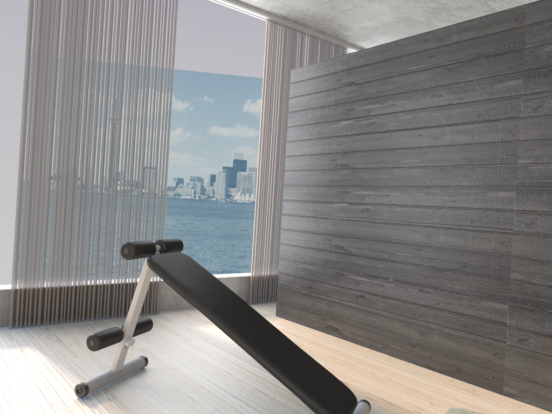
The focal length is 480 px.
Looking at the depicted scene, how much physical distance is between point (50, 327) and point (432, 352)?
8.52ft

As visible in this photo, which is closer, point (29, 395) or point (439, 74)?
point (29, 395)

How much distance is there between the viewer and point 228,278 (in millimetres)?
4479

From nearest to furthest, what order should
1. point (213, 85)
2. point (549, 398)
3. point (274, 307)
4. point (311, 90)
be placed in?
point (549, 398) < point (311, 90) < point (274, 307) < point (213, 85)

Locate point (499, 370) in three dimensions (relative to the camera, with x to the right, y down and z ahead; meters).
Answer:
(1.23, 0.90, 2.63)

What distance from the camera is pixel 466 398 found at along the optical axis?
2.53 metres

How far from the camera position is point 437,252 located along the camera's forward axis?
2962 mm

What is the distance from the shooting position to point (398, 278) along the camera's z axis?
3178mm

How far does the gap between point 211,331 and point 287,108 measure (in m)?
2.36

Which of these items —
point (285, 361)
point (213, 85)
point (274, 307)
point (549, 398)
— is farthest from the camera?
point (213, 85)

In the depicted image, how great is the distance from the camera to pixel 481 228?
2.75 meters

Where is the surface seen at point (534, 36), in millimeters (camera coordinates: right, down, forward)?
(1389, -917, 2569)

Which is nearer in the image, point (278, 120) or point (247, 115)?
point (278, 120)

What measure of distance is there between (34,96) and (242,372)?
2.34 m

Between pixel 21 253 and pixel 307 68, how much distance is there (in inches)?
102

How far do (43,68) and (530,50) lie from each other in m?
3.13

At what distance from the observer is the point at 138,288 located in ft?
7.85

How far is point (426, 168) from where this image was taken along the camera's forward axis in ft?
10.0

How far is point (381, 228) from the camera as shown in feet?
10.8

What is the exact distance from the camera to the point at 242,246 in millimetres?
33368

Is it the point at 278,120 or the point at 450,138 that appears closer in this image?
the point at 450,138

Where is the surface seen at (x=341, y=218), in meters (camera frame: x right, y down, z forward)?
(0.49, 0.09, 3.61)

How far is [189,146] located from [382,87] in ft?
99.5
